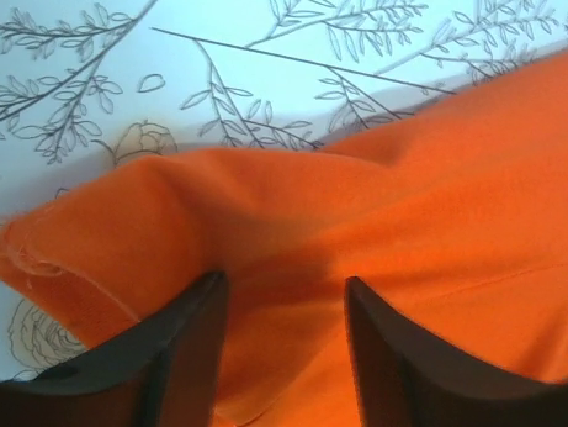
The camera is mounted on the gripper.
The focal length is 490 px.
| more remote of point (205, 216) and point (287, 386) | Point (287, 386). |
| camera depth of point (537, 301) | 18.3 centimetres. |
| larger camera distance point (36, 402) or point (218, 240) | Point (218, 240). |
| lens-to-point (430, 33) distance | 14.7 centimetres. |
